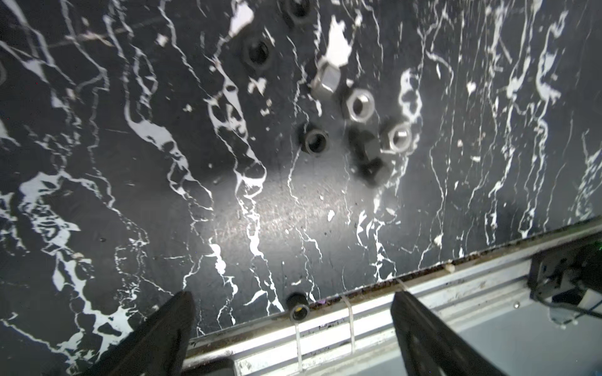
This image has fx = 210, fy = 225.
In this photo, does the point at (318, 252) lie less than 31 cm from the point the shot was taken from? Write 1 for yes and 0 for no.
1
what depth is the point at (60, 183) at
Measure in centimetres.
~14.4 cm
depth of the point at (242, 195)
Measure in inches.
~6.9 in
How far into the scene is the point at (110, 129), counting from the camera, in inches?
~5.7 in
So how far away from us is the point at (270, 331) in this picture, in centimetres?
~21.4 cm
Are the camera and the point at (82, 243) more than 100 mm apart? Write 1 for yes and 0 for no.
1
